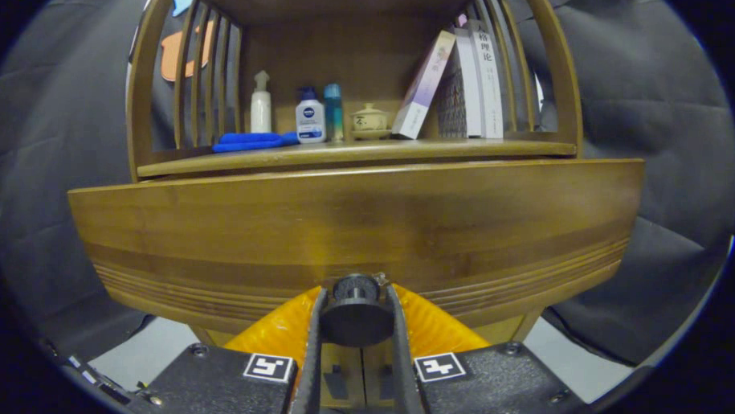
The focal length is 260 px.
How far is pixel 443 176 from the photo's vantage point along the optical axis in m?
0.14

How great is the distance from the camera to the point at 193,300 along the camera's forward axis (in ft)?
0.50

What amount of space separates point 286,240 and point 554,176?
17.9 centimetres

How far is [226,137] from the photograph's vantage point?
40.9 cm

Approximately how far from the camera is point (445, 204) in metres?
0.14

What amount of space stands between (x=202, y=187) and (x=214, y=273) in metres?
0.07

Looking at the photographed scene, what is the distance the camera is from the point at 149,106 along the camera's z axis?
0.688 feet

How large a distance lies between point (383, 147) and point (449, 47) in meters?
0.31

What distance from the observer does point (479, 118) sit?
1.292ft

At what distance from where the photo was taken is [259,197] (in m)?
0.14

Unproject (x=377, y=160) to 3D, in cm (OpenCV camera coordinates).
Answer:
(0.9, -4.8, 22.8)

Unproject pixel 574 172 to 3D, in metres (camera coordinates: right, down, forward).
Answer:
(0.150, -0.024, 0.139)

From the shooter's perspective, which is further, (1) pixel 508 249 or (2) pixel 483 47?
(2) pixel 483 47

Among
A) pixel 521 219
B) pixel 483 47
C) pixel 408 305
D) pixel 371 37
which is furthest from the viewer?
pixel 371 37

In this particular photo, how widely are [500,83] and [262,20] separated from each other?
55.9 cm

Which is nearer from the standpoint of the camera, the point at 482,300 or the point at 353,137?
the point at 482,300

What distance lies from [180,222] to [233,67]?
532 millimetres

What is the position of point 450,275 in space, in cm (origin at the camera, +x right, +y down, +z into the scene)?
(5.3, 5.1, 15.6)

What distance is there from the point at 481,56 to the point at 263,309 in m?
0.51

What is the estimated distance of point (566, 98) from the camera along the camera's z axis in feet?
0.70

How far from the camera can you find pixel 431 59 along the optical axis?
35.8 cm

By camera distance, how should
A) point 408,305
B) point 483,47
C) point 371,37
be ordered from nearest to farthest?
point 408,305
point 483,47
point 371,37
